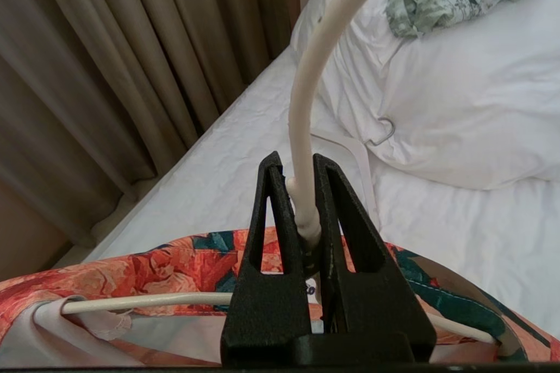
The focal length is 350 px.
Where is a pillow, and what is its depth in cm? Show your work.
Position in the image: (496, 91)
Endpoints: (469, 21), (469, 187)
Apparent size = 187 - 21 = 166 px
Physical size ≈ 39.5 cm
Depth = focal length × physical size / apparent size = 350 × 39.5 / 166 = 83.3 cm
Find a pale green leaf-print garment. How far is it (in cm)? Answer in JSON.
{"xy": [431, 5], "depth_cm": 79.0}
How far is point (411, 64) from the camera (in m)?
0.853
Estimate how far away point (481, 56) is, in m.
0.778
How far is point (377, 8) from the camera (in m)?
0.870
